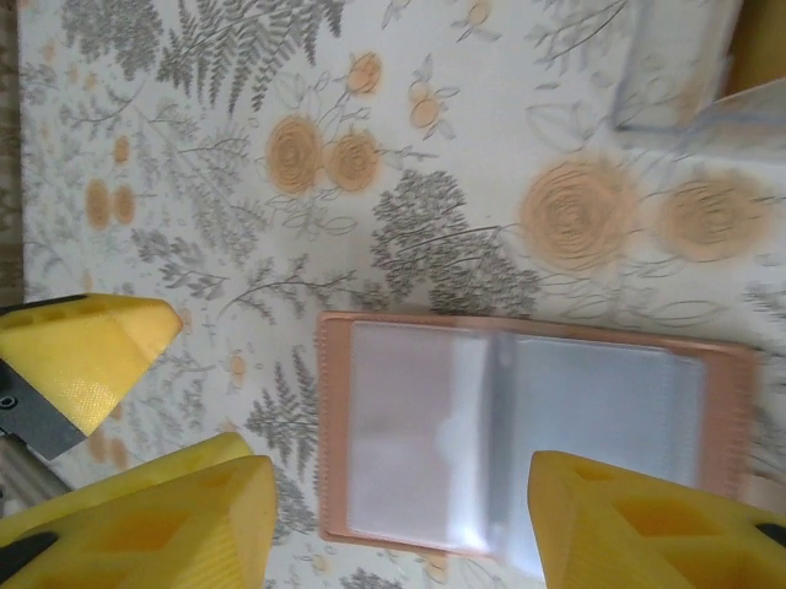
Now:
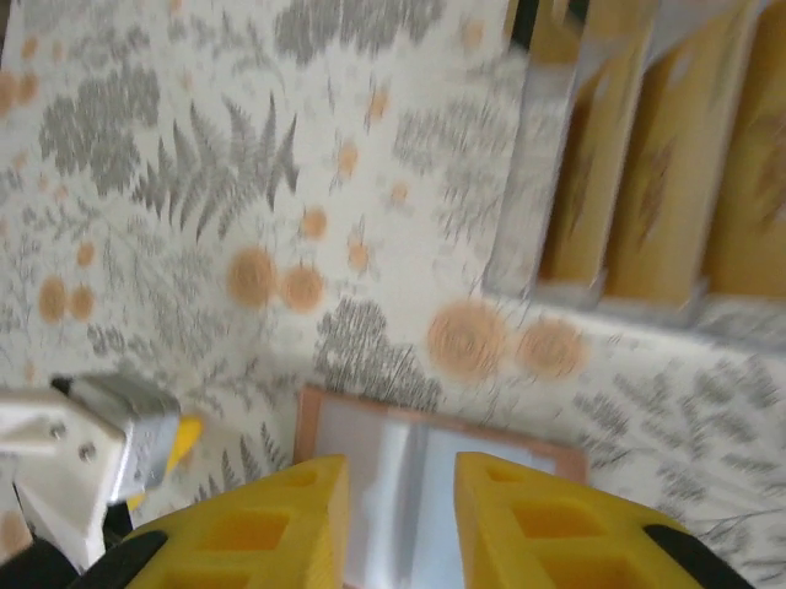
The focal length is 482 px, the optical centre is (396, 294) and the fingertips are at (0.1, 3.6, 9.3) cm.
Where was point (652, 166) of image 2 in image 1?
out of view
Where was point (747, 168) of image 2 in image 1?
out of view
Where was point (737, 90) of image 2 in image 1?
out of view
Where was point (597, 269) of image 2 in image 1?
out of view
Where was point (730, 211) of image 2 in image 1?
out of view
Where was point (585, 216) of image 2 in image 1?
out of view
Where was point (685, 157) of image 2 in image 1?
out of view
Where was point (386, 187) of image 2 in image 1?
[459, 7]
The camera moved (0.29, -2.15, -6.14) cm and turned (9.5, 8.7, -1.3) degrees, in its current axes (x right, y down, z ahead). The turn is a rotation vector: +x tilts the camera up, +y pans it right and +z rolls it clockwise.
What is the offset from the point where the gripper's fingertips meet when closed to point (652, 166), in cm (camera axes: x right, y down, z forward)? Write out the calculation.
In image 1: out of view, so can't triangulate
Depth ≈ 15.2 cm
Right of the camera = (x - centre x) · depth / focal length = (652 - 396) · 15.2 / 482 = 8.1 cm
Down from the camera = (y - centre y) · depth / focal length = (166 - 294) · 15.2 / 482 = -4.0 cm
Offset = (right, down, depth) - fingertips = (8.1, -4.0, 15.2) - (0.1, 3.6, 9.3) = (8.0, -7.6, 5.9) cm
Would the fingertips close on that exact spot? no
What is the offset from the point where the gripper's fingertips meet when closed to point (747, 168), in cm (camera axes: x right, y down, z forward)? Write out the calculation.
In image 1: out of view, so can't triangulate
Depth ≈ 12.8 cm
Right of the camera ≈ 9.5 cm
Down from the camera ≈ -3.4 cm
Offset = (right, down, depth) - fingertips = (9.5, -3.4, 12.8) - (0.1, 3.6, 9.3) = (9.4, -7.0, 3.5) cm
Would the fingertips close on that exact spot? no
